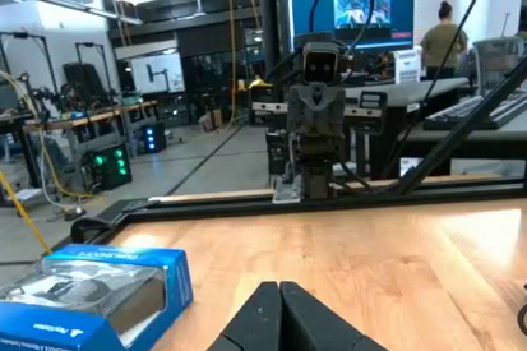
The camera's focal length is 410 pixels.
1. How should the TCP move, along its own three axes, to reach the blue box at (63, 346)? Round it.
The gripper should go 15 centimetres to the left, 14 centimetres down and 18 centimetres forward.
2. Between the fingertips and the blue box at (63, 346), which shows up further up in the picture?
The fingertips are further up in the picture.
